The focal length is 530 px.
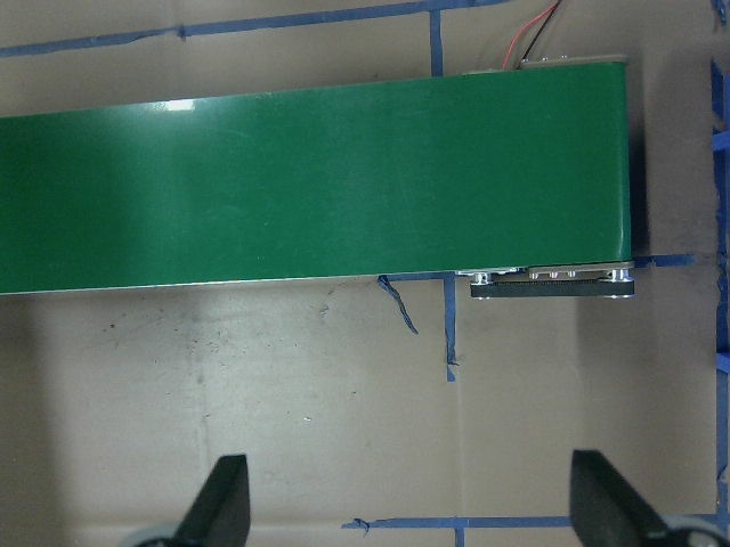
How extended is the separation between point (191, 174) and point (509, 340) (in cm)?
31.3

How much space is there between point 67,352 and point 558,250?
0.47 metres

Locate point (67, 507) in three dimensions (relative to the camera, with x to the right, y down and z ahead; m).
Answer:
(-0.309, 0.242, 0.543)

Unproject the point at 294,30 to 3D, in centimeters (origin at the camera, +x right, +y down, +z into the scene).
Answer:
(-6.6, -22.2, 48.4)

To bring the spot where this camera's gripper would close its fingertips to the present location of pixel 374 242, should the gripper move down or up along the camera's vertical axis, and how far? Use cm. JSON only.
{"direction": "up", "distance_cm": 8.3}

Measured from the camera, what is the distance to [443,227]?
1.364ft

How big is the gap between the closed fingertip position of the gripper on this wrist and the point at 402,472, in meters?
0.37

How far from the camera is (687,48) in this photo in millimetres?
453

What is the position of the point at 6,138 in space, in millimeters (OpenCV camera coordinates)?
(-304, -114, 443)

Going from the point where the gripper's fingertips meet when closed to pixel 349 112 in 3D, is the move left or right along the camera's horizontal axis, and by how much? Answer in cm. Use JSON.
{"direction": "left", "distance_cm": 2.6}

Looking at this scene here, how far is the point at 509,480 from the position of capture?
0.50 meters

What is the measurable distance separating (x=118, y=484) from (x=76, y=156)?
1.071 feet

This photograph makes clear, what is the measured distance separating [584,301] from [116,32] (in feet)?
1.65

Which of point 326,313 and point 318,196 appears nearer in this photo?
point 318,196

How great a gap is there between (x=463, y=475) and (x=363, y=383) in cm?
12.9

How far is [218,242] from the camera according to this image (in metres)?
0.43

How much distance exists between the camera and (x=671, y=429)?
480 mm

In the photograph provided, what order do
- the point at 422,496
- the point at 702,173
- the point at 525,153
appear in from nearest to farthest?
the point at 525,153, the point at 702,173, the point at 422,496

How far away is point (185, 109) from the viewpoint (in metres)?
0.43

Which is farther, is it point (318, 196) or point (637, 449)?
point (637, 449)

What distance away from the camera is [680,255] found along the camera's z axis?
1.532ft

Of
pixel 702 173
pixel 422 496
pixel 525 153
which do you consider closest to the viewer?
pixel 525 153

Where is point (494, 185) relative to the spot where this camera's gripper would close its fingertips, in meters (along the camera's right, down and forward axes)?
(0.086, -0.126, 0.250)

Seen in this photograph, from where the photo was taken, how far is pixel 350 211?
0.42 meters

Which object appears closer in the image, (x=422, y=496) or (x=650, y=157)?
(x=650, y=157)

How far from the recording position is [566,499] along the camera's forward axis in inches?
19.46

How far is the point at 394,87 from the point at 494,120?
81mm
